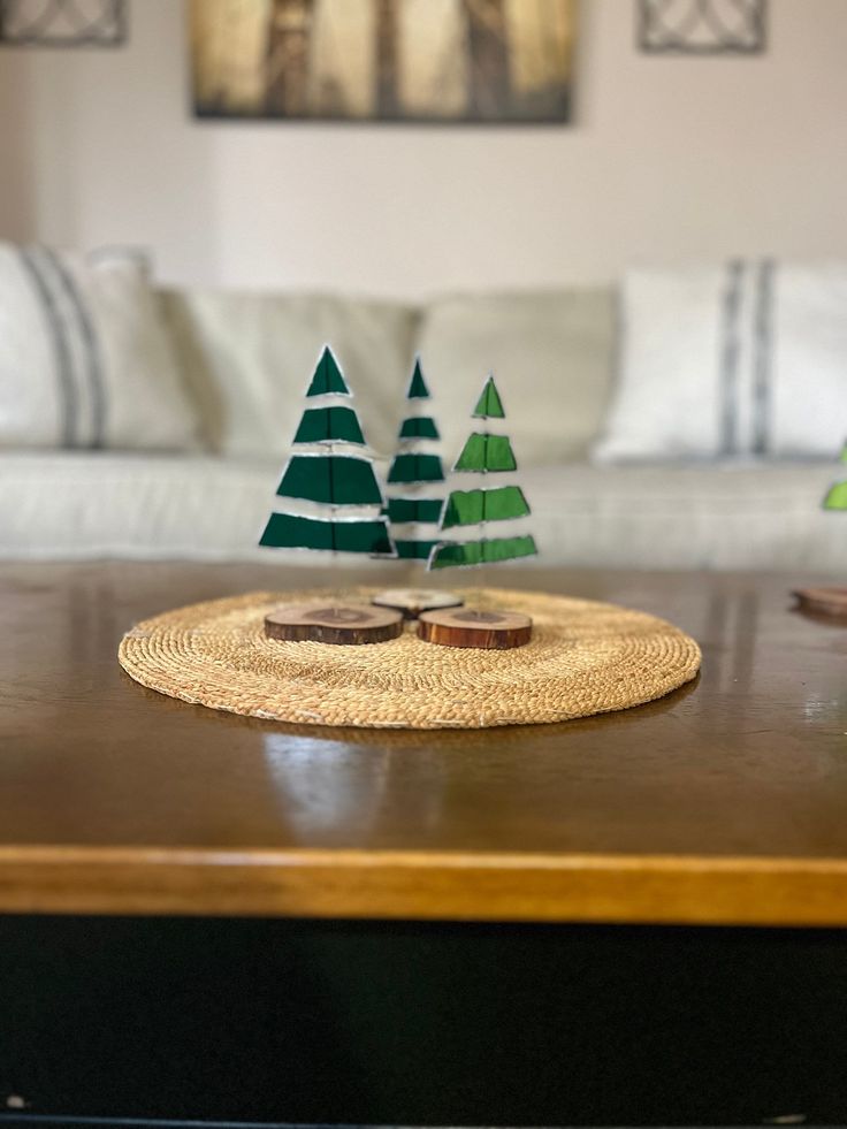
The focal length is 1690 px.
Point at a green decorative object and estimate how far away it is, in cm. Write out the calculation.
Pixel: (330, 479)
Edge pixels: (326, 348), (333, 550)
Size in the image = √((333 - 326)² + (550 - 348)²) = 202 px
Real size ≈ 14.8 cm
Distance from the camera = focal length × real size / size in the image = 1690 × 14.8 / 202 = 123.8 cm
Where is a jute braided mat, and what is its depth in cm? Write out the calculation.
Pixel: (413, 666)
Edge pixels: (119, 657), (699, 666)
Size in the image = √((699 - 119)² + (666 - 657)²) = 580 px
Real size ≈ 39.0 cm
Distance from the camera = focal length × real size / size in the image = 1690 × 39.0 / 580 = 113.6 cm
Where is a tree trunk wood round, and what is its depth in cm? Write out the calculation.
Pixel: (334, 624)
Edge pixels: (265, 623), (402, 624)
Size in the image = √((402 - 265)² + (624 - 623)²) = 137 px
Real size ≈ 9.9 cm
Distance from the camera = focal length × real size / size in the image = 1690 × 9.9 / 137 = 122.1 cm
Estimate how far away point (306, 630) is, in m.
1.214
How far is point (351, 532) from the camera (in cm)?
124.6
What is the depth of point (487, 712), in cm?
104.1
